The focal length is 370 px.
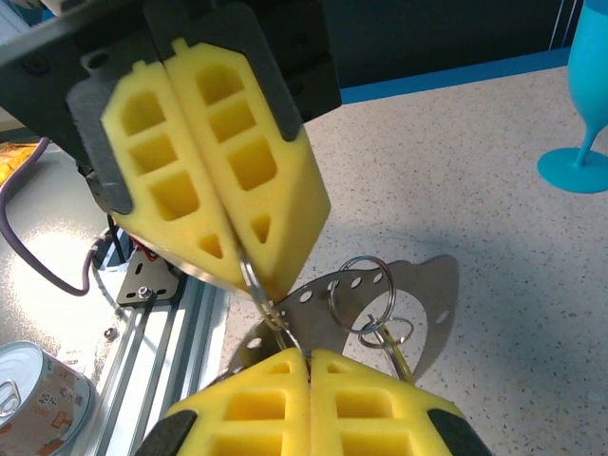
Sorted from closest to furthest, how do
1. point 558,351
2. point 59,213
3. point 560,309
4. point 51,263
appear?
point 558,351 → point 560,309 → point 51,263 → point 59,213

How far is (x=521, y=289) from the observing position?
319 millimetres

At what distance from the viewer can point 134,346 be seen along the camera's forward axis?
1.167 ft

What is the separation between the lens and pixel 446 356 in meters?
0.292

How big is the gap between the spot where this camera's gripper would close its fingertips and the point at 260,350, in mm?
18

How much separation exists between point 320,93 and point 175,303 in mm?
303

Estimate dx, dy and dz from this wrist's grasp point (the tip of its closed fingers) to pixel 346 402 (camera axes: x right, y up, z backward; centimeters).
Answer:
(0.6, 0.2, 2.2)

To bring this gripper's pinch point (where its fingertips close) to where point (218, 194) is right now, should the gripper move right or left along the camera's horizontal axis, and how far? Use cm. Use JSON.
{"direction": "left", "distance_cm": 2.2}

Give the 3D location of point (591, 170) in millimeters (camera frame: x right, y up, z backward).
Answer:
(301, 64, -387)

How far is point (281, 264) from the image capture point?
0.285 feet

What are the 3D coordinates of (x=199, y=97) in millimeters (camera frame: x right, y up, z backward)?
(-26, 33, -90)

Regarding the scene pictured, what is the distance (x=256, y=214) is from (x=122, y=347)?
0.338 metres

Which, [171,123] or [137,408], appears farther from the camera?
[137,408]

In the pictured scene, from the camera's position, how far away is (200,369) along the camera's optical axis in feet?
1.083

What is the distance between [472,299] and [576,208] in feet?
0.505

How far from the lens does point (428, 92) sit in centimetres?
56.3

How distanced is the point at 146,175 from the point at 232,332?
0.916 feet

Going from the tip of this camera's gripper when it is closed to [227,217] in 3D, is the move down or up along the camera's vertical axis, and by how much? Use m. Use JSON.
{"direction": "up", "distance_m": 0.038}

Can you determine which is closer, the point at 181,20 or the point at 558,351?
the point at 181,20

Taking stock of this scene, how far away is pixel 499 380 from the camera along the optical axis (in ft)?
0.896

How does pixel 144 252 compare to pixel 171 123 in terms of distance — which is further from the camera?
pixel 144 252

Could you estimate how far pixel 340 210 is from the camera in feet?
1.403

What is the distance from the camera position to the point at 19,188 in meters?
0.618

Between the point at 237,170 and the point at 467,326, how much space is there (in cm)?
27.9

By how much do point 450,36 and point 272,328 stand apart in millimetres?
631

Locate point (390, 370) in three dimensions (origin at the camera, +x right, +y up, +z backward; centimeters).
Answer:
(6.8, -11.0, -29.4)

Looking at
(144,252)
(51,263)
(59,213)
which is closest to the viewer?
(144,252)
